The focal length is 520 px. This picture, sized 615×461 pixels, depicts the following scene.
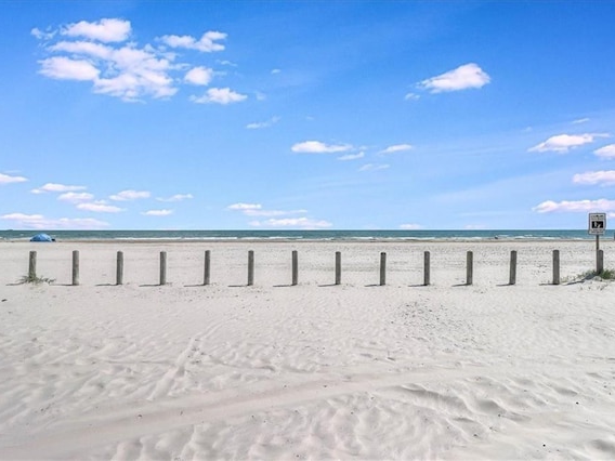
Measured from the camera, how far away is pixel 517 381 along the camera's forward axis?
690 cm

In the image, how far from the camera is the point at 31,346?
8828 millimetres

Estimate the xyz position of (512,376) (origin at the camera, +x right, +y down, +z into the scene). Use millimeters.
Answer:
(2799, 1987, 7124)

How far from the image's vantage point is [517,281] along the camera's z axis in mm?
17843

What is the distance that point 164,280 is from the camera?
1675 cm

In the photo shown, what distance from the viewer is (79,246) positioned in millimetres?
41221

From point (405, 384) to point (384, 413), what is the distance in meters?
1.00

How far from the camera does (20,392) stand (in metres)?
6.79

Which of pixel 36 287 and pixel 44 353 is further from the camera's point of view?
pixel 36 287

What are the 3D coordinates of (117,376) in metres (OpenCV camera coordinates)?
(-2.66, 2.04, 7.32)

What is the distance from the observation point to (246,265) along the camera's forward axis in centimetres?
2480

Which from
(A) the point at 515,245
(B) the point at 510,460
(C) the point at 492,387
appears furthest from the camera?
(A) the point at 515,245

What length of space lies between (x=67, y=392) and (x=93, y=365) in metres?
1.07

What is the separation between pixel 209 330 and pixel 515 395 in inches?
226

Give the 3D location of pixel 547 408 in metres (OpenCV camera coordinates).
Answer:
(2.77, 2.06, 6.04)

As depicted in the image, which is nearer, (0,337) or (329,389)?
(329,389)

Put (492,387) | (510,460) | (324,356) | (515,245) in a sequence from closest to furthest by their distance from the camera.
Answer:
1. (510,460)
2. (492,387)
3. (324,356)
4. (515,245)

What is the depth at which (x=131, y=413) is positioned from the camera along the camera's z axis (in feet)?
19.8

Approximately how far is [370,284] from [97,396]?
11.6 metres

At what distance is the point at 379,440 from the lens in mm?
5222

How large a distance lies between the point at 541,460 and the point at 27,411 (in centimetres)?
564

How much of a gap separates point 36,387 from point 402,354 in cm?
527

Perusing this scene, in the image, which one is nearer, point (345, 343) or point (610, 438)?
point (610, 438)
